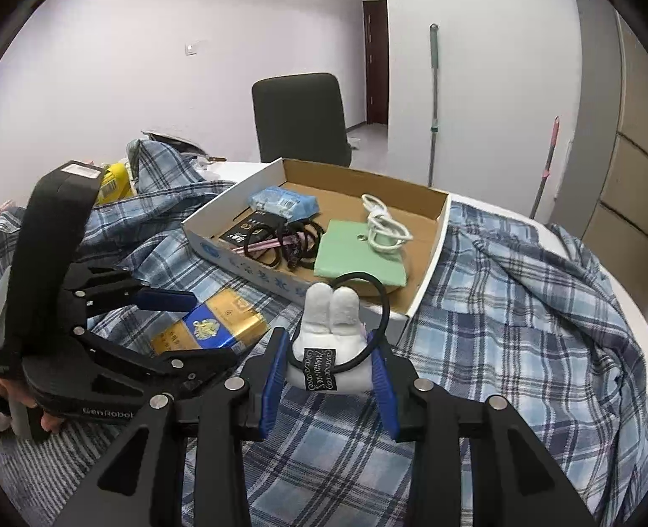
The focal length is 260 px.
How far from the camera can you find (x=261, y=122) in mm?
957

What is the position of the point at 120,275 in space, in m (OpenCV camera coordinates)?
(-0.165, 0.009, 0.162)

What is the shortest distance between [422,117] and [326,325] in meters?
1.313

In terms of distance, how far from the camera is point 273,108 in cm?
88.8

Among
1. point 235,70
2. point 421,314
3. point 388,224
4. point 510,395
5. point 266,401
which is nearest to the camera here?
point 266,401

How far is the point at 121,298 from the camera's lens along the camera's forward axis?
0.146m

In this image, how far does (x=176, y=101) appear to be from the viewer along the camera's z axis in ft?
4.163

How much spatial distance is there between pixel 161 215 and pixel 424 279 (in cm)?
30.5

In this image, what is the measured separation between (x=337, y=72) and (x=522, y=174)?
2753 mm

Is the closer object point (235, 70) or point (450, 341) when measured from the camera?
point (450, 341)

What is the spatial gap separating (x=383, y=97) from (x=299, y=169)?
3.926 m

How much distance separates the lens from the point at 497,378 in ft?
0.486

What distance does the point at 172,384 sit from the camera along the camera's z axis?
10.8 centimetres

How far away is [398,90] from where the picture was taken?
104.3cm

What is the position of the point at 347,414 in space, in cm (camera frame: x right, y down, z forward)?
(1.5, 9.7, 14.5)

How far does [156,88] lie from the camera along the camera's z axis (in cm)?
109.3

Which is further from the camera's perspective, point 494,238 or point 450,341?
point 494,238
